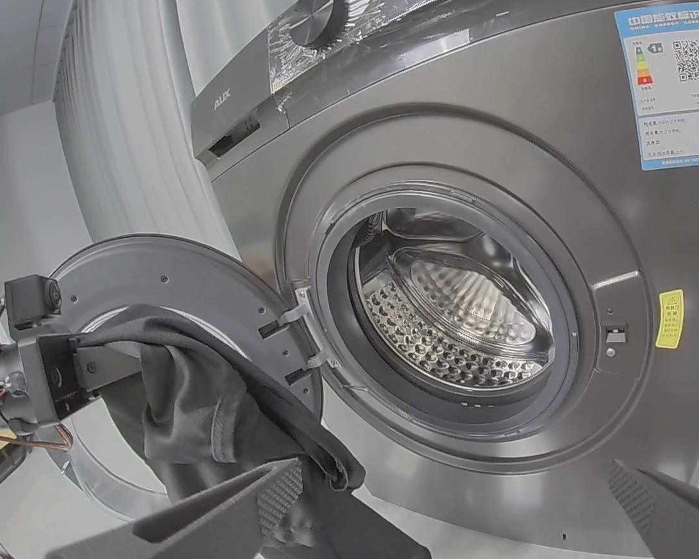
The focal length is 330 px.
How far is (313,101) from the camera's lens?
315 mm

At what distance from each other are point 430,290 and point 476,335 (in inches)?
5.45

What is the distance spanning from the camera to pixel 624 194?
0.18 m

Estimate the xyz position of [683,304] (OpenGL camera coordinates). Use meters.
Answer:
(0.250, -0.016, -0.168)

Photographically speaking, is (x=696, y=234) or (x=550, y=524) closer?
(x=696, y=234)

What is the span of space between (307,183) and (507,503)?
529mm

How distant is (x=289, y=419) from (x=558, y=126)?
29.1 cm

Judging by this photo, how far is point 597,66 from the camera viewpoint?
155 millimetres

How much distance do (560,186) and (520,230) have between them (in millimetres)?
50

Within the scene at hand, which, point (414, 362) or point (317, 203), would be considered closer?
point (317, 203)

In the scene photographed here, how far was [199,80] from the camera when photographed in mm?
1070

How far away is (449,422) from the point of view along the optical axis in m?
0.41

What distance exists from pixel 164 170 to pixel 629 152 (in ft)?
5.79

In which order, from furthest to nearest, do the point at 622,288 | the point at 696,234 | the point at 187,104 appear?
1. the point at 187,104
2. the point at 622,288
3. the point at 696,234

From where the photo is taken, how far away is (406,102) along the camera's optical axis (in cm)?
25.8

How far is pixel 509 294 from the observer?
57.2cm

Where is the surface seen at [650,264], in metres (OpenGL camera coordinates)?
(0.219, 0.015, -0.180)

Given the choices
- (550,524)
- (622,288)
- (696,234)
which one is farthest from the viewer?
(550,524)

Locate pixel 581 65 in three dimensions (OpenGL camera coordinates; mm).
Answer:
(143, 149, -162)

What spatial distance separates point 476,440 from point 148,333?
386 millimetres

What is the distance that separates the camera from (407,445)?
48.1 cm

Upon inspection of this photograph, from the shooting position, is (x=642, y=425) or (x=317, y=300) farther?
(x=317, y=300)

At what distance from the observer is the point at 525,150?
216 mm
